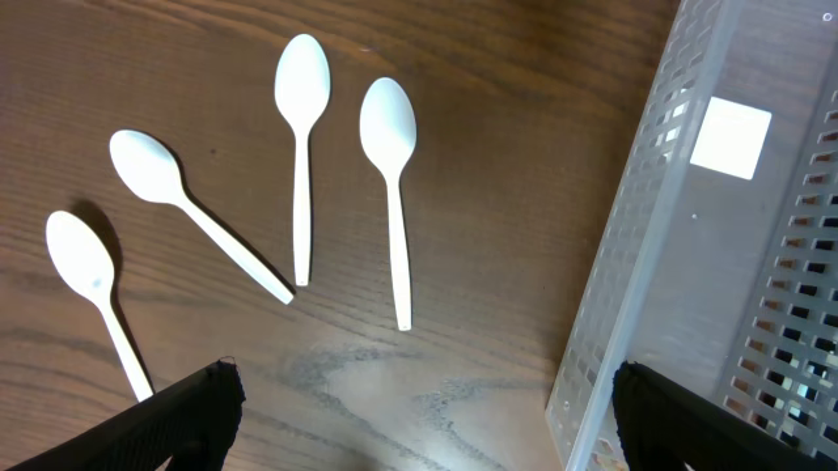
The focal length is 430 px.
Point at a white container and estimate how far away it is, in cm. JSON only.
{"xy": [709, 306], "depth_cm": 28.0}
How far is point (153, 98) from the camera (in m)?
0.288
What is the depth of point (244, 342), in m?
0.293
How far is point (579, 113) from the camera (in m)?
0.279
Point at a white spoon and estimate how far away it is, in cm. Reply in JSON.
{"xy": [304, 83], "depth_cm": 28.1}
